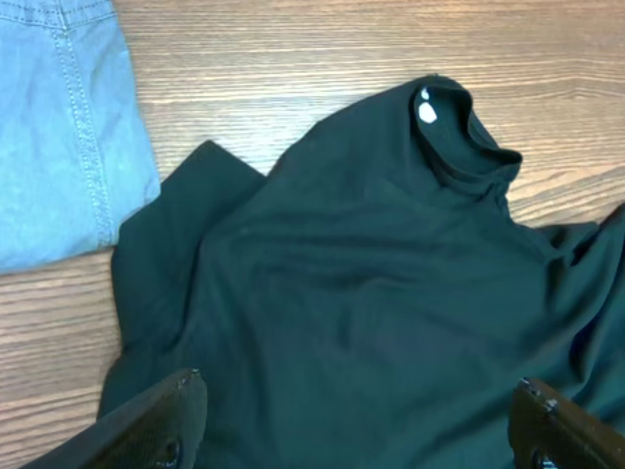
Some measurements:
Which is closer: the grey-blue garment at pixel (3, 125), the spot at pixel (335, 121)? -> The grey-blue garment at pixel (3, 125).
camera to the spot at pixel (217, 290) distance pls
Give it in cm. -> Approx. 35.4 cm.
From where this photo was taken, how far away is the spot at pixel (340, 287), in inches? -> Approx. 14.9 in.
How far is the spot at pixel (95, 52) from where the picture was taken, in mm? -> Approx. 316 mm.
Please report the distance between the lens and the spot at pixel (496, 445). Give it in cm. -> Approx. 38.7 cm.
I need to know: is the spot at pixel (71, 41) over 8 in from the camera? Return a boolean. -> True
